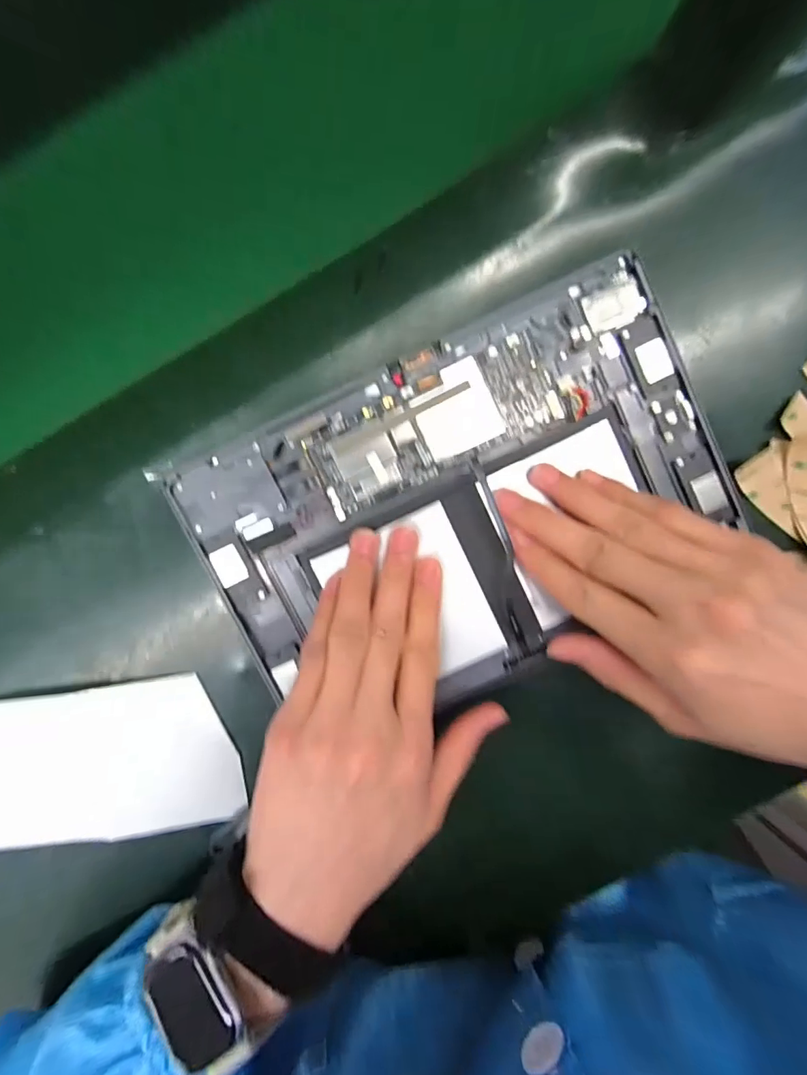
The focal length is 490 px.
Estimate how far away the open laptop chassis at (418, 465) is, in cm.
24.4
